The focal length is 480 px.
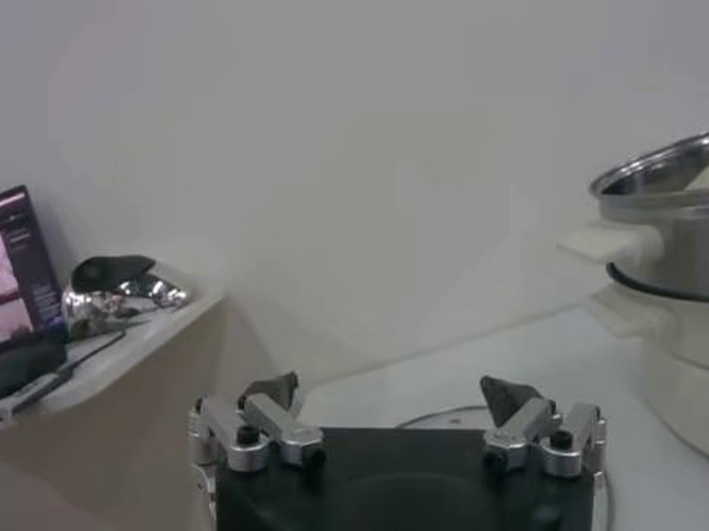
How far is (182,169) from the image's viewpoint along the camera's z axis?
0.734 m

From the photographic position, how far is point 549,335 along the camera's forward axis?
2.152ft

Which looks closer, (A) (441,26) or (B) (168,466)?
(A) (441,26)

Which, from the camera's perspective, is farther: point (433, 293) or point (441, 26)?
point (433, 293)

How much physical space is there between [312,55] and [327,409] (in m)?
0.507

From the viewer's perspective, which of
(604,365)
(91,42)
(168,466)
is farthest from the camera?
(168,466)

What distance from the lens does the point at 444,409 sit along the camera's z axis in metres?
0.581

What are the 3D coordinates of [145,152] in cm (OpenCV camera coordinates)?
(-31.8, -17.3, 73.4)

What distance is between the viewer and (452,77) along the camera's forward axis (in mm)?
656

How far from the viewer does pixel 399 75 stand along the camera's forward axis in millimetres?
665

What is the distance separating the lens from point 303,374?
0.793 m

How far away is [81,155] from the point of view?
0.748m

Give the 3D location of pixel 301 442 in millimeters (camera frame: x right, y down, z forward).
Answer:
(-17, 58, 157)

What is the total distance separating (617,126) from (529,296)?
10.65 inches

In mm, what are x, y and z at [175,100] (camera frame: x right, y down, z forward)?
(-264, -244, 711)

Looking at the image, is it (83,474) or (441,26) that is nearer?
(441,26)

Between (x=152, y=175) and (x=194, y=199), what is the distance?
7.4 cm

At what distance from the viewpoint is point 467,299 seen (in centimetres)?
72.9

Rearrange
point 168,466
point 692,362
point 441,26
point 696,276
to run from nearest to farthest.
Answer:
1. point 696,276
2. point 692,362
3. point 441,26
4. point 168,466

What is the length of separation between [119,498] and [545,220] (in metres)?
0.910

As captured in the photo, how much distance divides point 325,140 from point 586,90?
1.220 ft

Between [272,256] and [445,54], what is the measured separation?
1.277ft

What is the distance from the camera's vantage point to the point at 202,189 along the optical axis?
2.422 ft
